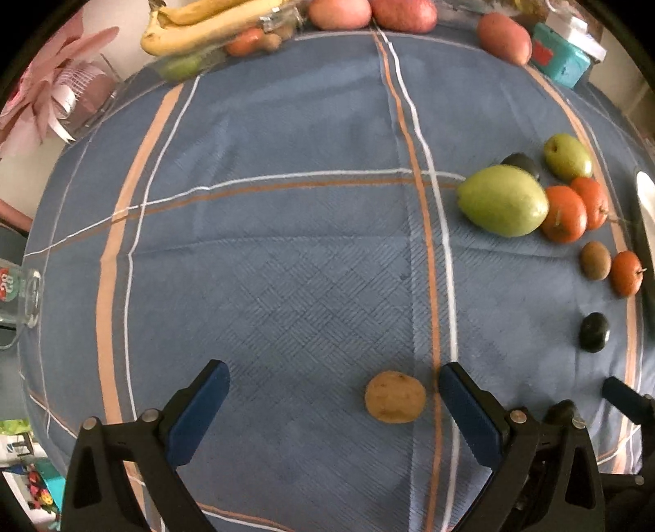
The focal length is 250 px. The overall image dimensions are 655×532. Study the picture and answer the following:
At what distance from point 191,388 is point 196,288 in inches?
2.61

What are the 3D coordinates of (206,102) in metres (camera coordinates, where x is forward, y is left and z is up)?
(0.163, 0.113, 0.169)

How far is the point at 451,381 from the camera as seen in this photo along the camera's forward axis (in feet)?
0.304

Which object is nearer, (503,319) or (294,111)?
(503,319)

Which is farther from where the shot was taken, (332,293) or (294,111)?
(294,111)

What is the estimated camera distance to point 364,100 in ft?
0.470

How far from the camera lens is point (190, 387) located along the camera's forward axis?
7.8 cm

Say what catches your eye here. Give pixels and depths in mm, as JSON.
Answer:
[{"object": "brown fruit", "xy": [394, 396], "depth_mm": 94}]

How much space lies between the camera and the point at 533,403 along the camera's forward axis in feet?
0.320

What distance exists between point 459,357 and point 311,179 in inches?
4.85

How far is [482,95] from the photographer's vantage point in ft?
0.451

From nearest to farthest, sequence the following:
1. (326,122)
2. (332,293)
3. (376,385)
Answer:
1. (376,385)
2. (332,293)
3. (326,122)

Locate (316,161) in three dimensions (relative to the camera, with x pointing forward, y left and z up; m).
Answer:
(0.135, 0.009, 0.074)

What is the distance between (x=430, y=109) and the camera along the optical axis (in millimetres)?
138

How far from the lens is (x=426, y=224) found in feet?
0.402

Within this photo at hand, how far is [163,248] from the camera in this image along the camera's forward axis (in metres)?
0.135

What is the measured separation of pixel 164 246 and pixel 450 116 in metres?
0.216

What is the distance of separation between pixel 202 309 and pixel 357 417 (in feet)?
0.321
